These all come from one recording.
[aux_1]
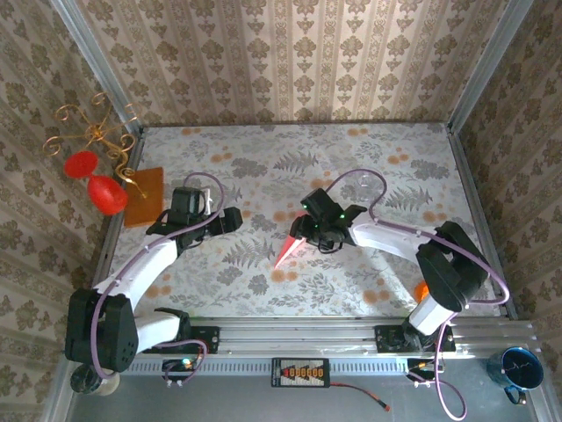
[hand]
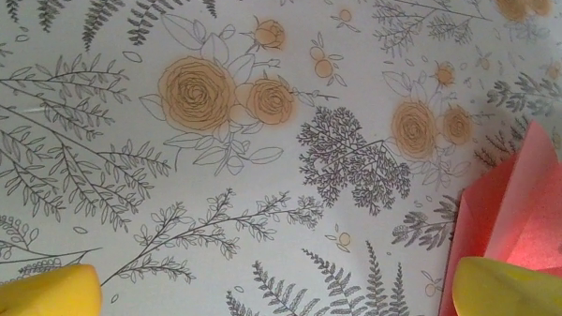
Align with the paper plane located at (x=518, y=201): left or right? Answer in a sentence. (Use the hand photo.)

Measured against the claw, the paper plane located at (x=518, y=201) lies right.

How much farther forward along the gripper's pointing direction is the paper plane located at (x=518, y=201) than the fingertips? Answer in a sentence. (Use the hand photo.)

In the gripper's forward direction, the gap from the tips to the paper plane located at (x=518, y=201) measures 13.8 centimetres.

